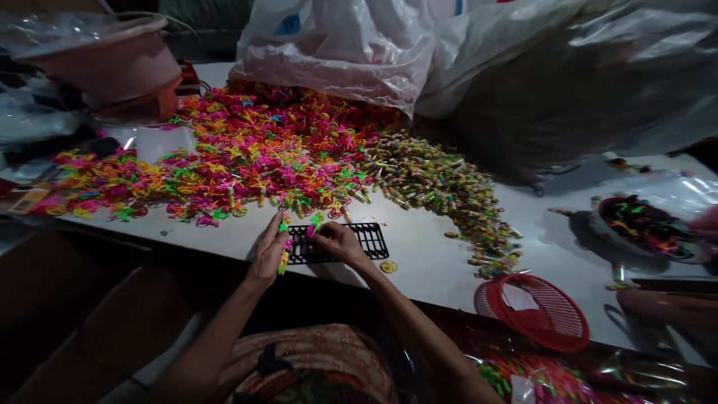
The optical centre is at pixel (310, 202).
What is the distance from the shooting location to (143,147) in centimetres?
48.1

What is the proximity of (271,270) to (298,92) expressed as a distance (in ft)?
2.323

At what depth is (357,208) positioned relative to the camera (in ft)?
1.444

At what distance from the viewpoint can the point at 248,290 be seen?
0.789 ft

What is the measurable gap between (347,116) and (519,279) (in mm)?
668

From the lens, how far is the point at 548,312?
1.107 ft

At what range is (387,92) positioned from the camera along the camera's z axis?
45.2 cm

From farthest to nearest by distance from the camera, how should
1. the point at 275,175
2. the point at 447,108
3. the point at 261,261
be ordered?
the point at 447,108
the point at 275,175
the point at 261,261

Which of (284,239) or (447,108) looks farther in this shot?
(447,108)

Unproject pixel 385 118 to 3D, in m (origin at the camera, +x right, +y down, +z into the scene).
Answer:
(0.235, -0.350, 0.558)

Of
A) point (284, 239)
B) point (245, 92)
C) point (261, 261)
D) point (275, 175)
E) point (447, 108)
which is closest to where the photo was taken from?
point (261, 261)

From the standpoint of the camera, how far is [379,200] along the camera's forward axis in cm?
46.3

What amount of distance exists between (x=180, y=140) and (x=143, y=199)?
10.04 inches

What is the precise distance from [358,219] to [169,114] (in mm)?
720

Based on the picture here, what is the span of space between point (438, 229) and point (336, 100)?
551 mm

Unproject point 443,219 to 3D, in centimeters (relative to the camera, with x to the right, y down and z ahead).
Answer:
(33.5, 5.5, 44.8)

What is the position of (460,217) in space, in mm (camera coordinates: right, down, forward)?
(371, 50, 439)

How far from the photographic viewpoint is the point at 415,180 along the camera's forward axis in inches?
18.52

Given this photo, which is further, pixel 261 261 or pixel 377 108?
pixel 377 108

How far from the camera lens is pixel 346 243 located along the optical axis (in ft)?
0.978

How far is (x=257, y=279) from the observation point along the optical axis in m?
0.243

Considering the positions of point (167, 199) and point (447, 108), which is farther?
point (447, 108)

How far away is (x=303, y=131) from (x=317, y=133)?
64 millimetres
